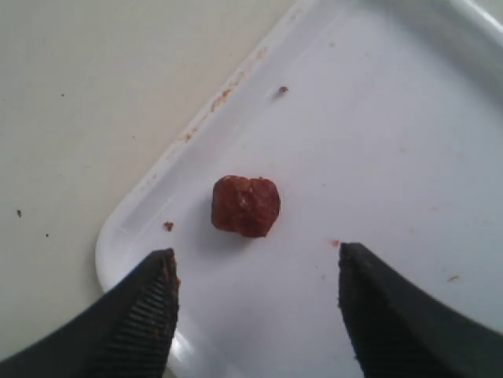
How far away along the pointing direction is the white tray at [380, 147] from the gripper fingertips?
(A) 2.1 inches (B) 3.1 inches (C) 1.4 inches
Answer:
(A) 2.1 inches
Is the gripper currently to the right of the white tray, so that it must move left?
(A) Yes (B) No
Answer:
(B) No
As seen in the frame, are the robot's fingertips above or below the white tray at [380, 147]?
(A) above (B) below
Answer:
(B) below
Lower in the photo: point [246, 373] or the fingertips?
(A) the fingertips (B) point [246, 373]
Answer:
(B) point [246, 373]
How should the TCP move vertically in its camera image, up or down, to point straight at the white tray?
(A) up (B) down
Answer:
(A) up
